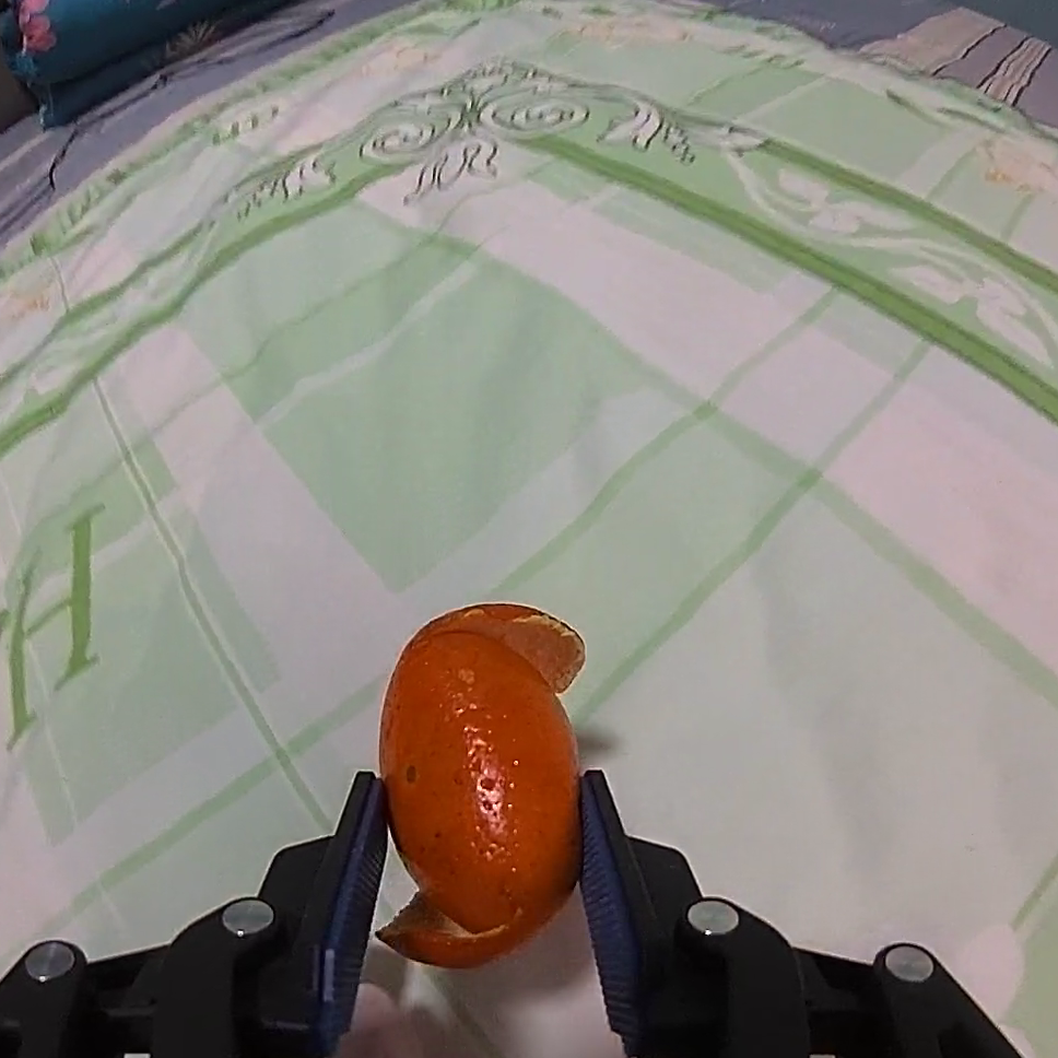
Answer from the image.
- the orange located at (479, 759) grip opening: 1.3 in
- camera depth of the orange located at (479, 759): 4.1 in
